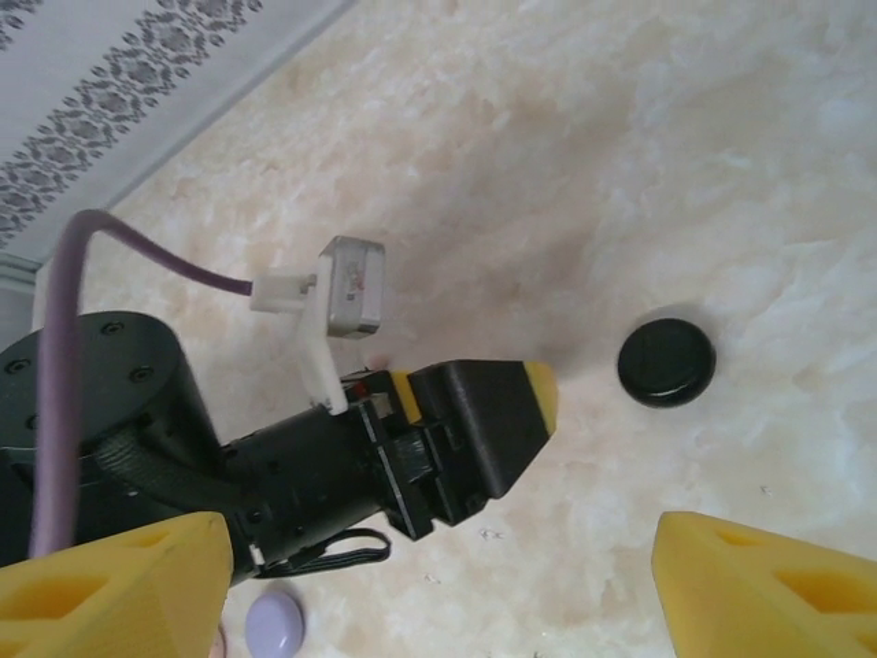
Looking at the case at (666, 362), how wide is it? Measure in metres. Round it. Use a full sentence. From the image, the width of the case at (666, 362) is estimated at 0.05 metres.
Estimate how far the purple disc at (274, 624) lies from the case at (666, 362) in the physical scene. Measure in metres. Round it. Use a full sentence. The actual distance between the case at (666, 362) and the purple disc at (274, 624) is close to 0.33 metres.
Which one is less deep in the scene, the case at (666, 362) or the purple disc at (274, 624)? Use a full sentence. Depth-wise, of the case at (666, 362) and the purple disc at (274, 624), the nearer is the case.
